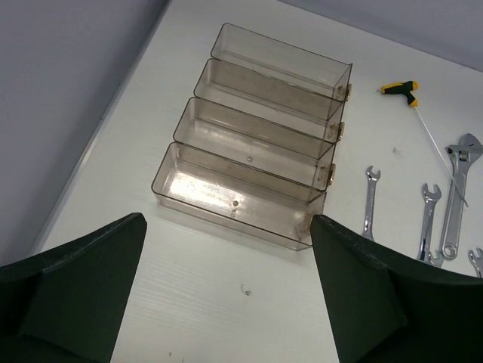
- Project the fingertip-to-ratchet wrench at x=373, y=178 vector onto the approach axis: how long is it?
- 24.0 cm more.
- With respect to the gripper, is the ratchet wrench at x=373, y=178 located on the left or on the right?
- The answer is right.
